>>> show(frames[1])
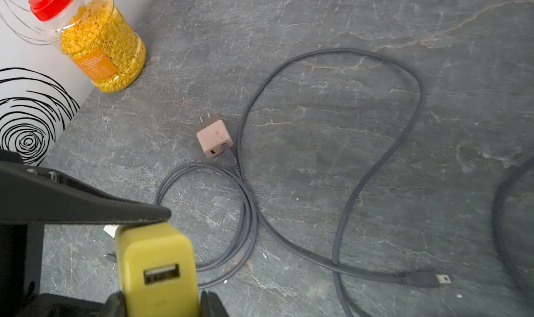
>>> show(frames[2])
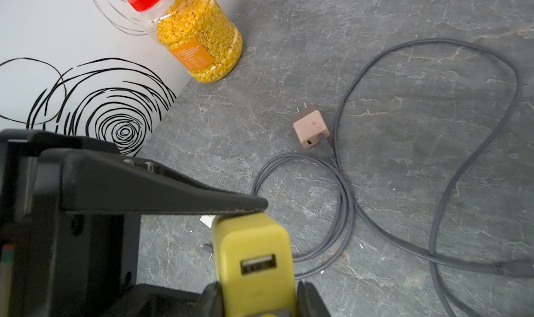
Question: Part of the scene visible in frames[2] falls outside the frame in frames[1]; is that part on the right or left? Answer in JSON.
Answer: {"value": "left"}

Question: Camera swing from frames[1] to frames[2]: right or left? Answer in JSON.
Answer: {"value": "left"}

